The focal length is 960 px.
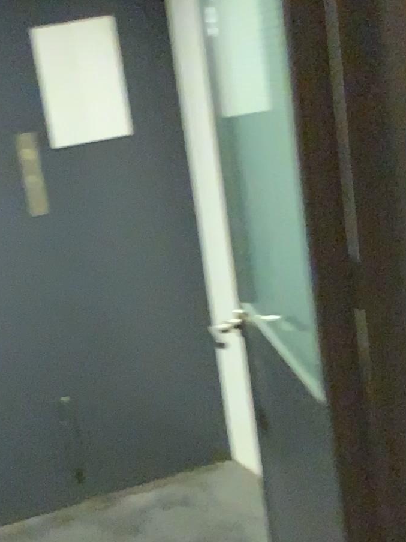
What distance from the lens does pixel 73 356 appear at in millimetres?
3692

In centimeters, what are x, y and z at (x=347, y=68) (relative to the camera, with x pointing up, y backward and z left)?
(25, -125, -18)

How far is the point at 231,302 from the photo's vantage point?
3.78m

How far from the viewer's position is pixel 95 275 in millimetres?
3681

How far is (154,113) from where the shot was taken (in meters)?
3.69

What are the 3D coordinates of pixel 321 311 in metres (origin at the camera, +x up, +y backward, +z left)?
(-0.06, -1.45, -0.18)

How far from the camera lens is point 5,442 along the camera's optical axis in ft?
11.9

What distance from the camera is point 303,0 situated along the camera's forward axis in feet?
4.34

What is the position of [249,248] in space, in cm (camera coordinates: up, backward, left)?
(9, -377, -18)

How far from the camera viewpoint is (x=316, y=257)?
142cm

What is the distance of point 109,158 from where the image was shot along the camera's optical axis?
143 inches

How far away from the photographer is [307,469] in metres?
1.71
